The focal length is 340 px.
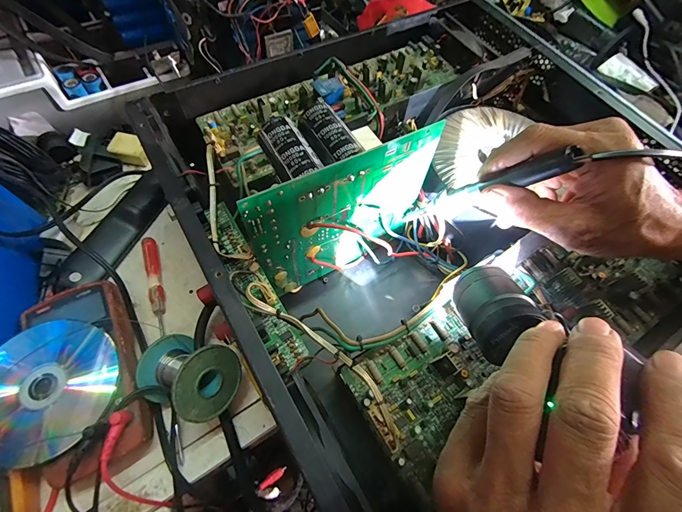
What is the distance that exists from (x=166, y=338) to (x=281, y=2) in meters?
0.409

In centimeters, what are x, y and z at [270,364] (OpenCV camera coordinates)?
(-4.8, 7.3, 22.6)

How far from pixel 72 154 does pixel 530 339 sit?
55.1 cm

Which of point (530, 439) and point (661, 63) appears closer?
point (530, 439)

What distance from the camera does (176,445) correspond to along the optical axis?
0.304 meters

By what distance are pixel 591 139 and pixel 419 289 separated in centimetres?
22.4

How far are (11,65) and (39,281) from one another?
25.8cm

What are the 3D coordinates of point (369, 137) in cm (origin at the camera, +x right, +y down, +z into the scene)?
(2.6, -11.1, 31.5)

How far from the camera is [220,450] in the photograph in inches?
12.15

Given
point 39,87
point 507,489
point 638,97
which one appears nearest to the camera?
point 507,489

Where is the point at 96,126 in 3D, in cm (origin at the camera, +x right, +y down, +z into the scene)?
(-33.0, -17.4, 45.3)

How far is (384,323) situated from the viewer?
14.69 inches

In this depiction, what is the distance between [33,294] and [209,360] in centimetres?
22.9

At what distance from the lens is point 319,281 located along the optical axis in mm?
392

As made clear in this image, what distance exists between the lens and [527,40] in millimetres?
415

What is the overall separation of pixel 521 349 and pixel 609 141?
14.6cm

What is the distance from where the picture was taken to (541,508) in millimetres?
124

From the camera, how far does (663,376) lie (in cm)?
13.6

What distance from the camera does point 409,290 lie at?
1.282ft

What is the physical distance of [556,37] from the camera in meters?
0.568

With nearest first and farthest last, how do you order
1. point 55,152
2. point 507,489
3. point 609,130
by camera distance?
1. point 507,489
2. point 609,130
3. point 55,152

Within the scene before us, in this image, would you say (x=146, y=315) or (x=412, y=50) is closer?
(x=146, y=315)

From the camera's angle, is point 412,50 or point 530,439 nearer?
point 530,439
